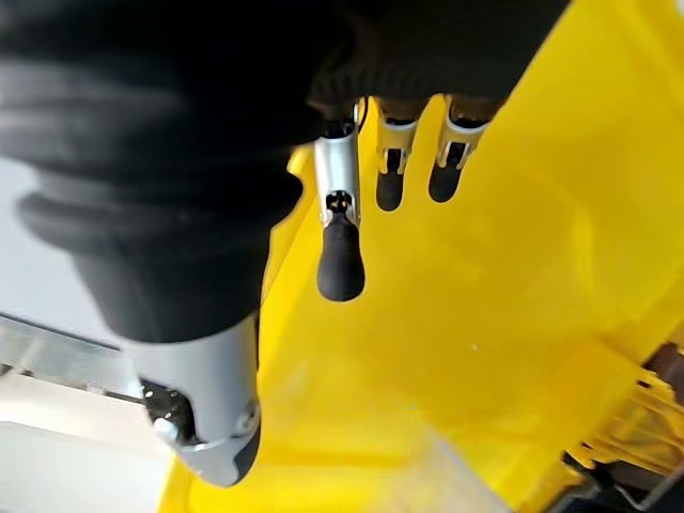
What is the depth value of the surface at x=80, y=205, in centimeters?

4.6 cm

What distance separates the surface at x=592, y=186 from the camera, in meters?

0.196 m

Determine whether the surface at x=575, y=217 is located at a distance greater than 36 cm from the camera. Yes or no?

no

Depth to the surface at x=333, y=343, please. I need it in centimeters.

20.9 cm

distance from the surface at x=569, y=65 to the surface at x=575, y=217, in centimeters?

8.5 cm

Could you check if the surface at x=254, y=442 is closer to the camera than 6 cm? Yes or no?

no

